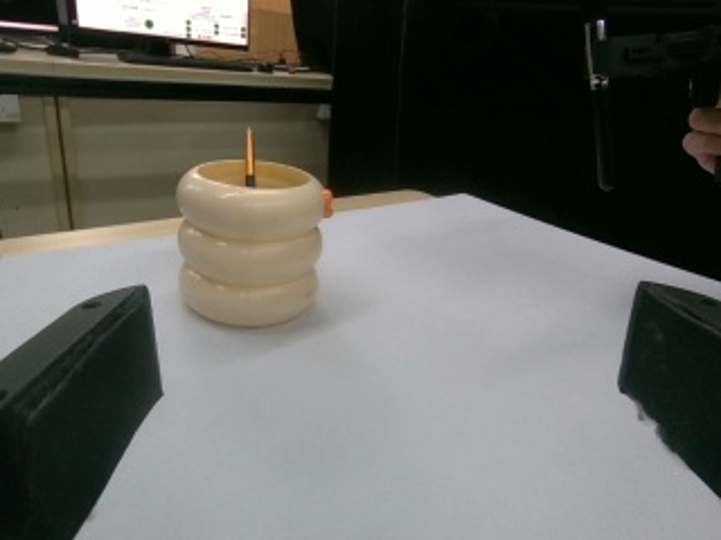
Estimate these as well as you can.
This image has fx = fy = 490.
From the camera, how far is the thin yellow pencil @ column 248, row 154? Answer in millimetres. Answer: 362 millimetres
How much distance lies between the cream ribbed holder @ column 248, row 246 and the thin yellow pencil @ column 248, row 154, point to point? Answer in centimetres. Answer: 9 centimetres
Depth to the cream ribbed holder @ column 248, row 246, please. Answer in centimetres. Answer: 31 centimetres
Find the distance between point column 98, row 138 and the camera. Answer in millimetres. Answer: 1383 millimetres
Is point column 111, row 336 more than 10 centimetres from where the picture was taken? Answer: no
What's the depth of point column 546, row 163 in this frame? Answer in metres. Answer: 1.31 metres
